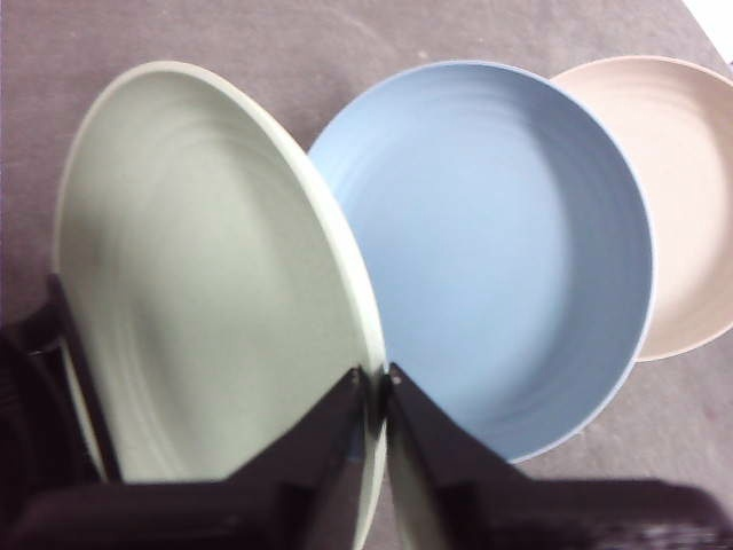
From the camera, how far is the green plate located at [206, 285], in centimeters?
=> 17.7 cm.
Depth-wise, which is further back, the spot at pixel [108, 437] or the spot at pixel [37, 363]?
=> The spot at pixel [37, 363].
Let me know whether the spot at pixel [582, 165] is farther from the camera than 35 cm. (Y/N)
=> N.
